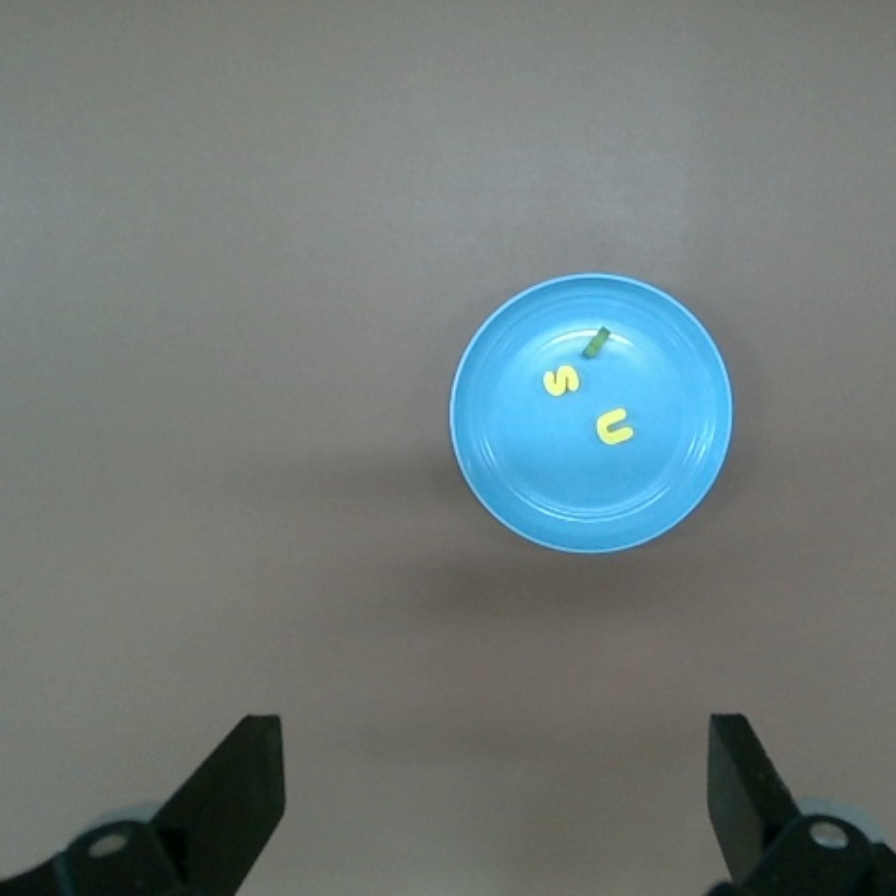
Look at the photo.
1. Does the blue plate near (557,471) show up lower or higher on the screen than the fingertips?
higher
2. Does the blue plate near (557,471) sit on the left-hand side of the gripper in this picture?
no
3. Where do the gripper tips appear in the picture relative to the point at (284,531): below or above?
below
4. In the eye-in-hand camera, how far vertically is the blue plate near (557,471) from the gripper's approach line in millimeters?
19 mm up
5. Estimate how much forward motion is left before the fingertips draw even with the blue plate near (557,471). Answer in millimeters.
370 mm
